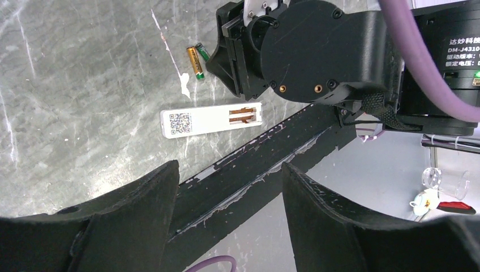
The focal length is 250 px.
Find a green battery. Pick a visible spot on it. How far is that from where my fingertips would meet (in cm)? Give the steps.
Where the fingertips would meet: pixel (229, 166), depth: about 14.9 cm
Green battery: pixel (192, 53), depth: about 31.9 cm
Forward = object depth - fingertip depth = 31.9 - 14.9 = 17.0 cm
Right of the fingertips: about -5.5 cm
Down from the fingertips: about -12.7 cm
Straight-line distance = sqrt(forward^2 + right^2 + down^2) = sqrt(17.0^2 + (-5.5)^2 + (-12.7)^2) = 21.9 cm
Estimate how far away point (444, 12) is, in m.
0.15
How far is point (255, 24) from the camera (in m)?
0.21
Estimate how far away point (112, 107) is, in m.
0.28
